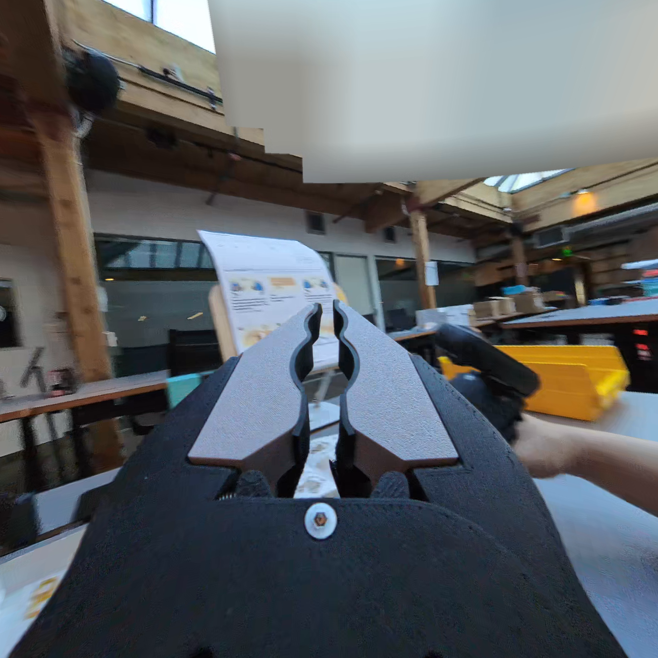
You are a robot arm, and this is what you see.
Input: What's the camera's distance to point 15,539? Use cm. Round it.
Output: 34 centimetres
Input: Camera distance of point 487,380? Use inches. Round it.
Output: 11 inches
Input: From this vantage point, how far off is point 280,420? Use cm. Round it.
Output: 7 centimetres
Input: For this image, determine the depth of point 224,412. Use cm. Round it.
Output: 8 centimetres
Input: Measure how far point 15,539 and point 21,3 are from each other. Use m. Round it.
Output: 2.65 metres
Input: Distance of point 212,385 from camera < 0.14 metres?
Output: yes
